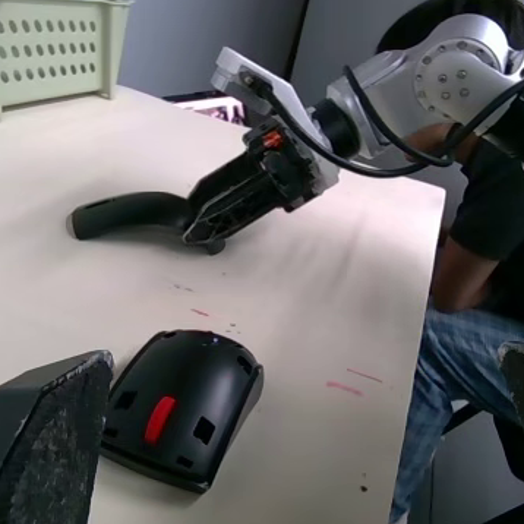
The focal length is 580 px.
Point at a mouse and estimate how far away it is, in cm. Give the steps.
Position in the image: (183, 397)
Opposite edges: (123, 373), (236, 434)
Apparent size = √((236 - 123)² + (434 - 373)²) = 128 px
Physical size ≈ 5.5 cm
Depth = focal length · physical size / apparent size = 580 · 5.5 / 128 = 24.9 cm
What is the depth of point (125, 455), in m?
0.23
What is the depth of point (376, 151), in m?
0.41
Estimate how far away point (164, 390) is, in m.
0.24
